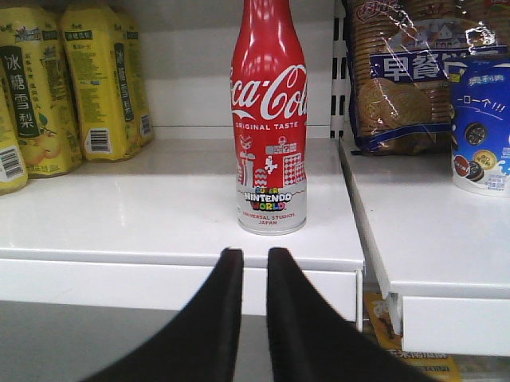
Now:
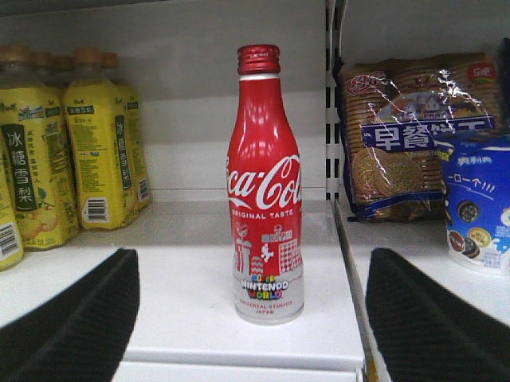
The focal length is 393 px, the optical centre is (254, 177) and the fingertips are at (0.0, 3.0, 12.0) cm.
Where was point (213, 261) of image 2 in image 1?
[216, 186]
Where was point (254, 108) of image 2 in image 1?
[260, 2]
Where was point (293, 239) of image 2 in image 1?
[297, 153]
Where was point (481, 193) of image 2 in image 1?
[490, 114]
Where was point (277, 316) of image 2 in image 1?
[280, 227]
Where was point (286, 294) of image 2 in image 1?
[289, 206]
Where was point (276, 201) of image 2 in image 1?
[280, 112]
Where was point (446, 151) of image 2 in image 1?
[457, 72]
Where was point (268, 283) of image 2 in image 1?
[271, 195]
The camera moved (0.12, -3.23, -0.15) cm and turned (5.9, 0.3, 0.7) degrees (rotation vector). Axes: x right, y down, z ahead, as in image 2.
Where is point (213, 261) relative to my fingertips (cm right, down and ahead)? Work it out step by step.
Match in image 1: (216, 186)
Lens distortion: small
With the camera's turn undone = (216, 186) rotated by (-5.9, -0.3, -0.7) degrees = (214, 227)
Shift in y = 227 - 261 = -34 px
Pixels from centre = 227 - 177 = 50 px
Depth = (focal length * move down - pixels from centre * move ahead) / shift = (393 * (-3.23) - 50 * (-0.15)) / (-34) = (-1269.39 - (-7.5)) / (-34) = -1261.89 / (-34) = 37.1 cm
Right of the camera = (x - centre x) * depth / focal length = (213 - 254) * 37.1 / 393 = -3.9 cm
Down from the camera = (y - centre y) * depth / focal length = (261 - 177) * 37.1 / 393 = 7.9 cm
Offset = (right, down, depth) - fingertips = (-3.9, 7.9, 37.1) - (0.0, 3.0, 12.0) = (-3.9, 4.9, 25.1) cm
Would the fingertips close on that exact spot? no
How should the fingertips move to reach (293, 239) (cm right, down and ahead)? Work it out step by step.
Match in image 1: (297, 153)
Lens distortion: small
With the camera's turn undone = (297, 153) rotated by (-5.9, -0.3, -0.7) degrees = (295, 193)
Shift in y = 193 - 239 = -46 px
Pixels from centre = 193 - 177 = 16 px
Depth = (focal length * move down - pixels from centre * move ahead) / shift = (393 * (-3.23) - 16 * (-0.15)) / (-46) = (-1269.39 - (-2.4)) / (-46) = -1266.99 / (-46) = 27.5 cm
Right of the camera = (x - centre x) * depth / focal length = (293 - 254) * 27.5 / 393 = 2.7 cm
Down from the camera = (y - centre y) * depth / focal length = (239 - 177) * 27.5 / 393 = 4.3 cm
Offset = (right, down, depth) - fingertips = (2.7, 4.3, 27.5) - (0.0, 3.0, 12.0) = (2.7, 1.3, 15.5) cm
Would the fingertips close on that exact spot? no
